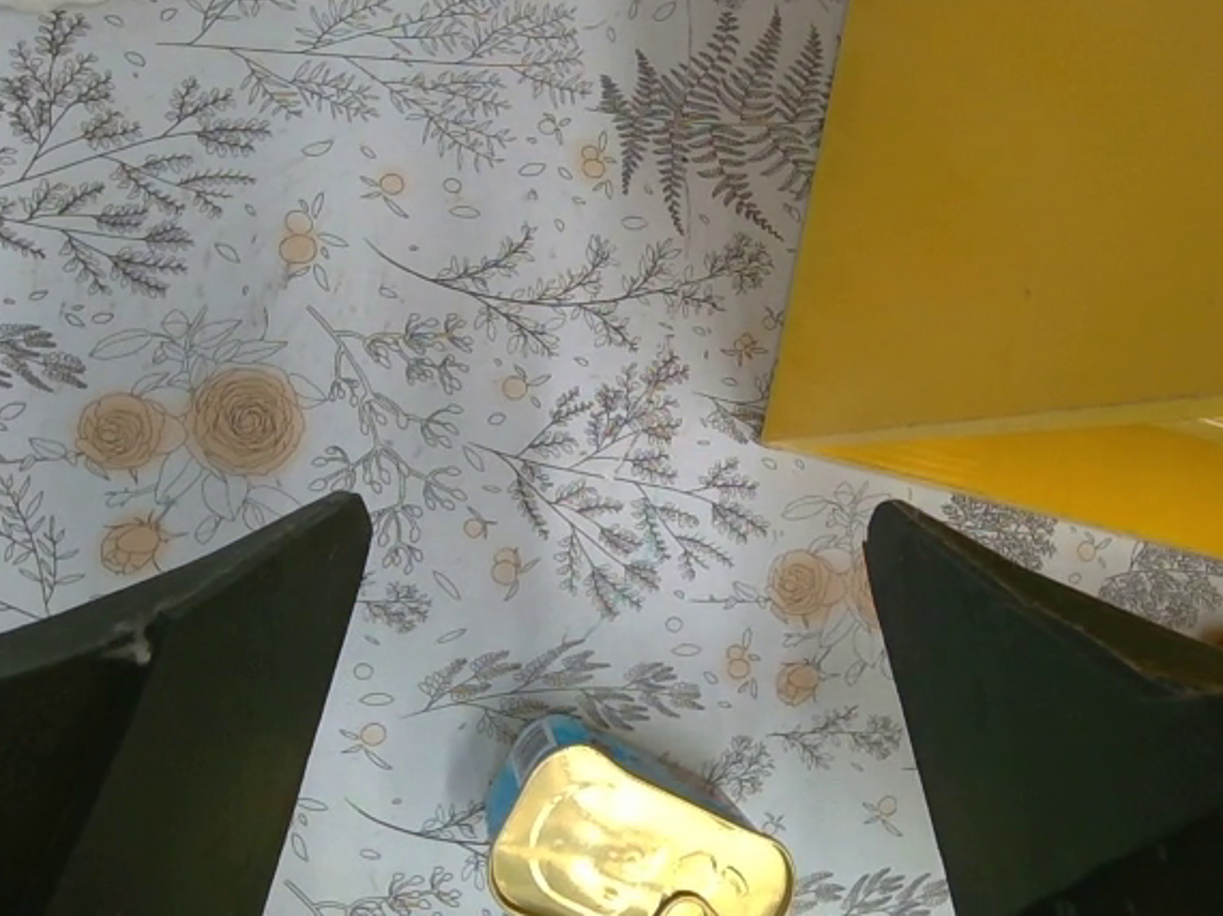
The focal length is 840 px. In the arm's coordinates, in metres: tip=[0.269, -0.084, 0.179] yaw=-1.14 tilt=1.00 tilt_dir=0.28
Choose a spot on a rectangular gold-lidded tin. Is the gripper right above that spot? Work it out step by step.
Rectangular gold-lidded tin: pixel (606, 831)
Spot straight below the gripper: (506, 509)
Error right in the image ≈ 0.028 m
Error up in the image ≈ -0.101 m
Image right, in the arm's axes = (cos(yaw), sin(yaw)) = (cos(-1.14), sin(-1.14)) = (0.418, -0.909)
Image up, in the arm's axes = (-sin(yaw), cos(yaw)) = (0.909, 0.418)
Move = error right × image right + error up × image up = 0.028 × (0.418, -0.909) + (-0.101) × (0.909, 0.418) = (-0.080, -0.068) m
Goal = tip + move = (0.269, -0.084) + (-0.080, -0.068) = (0.189, -0.152) m
Length of the move = √((-0.080)² + (-0.068)²) = 0.105 m
Lined up (within 0.02 m)? 0.105 ≥ 0.02, so no
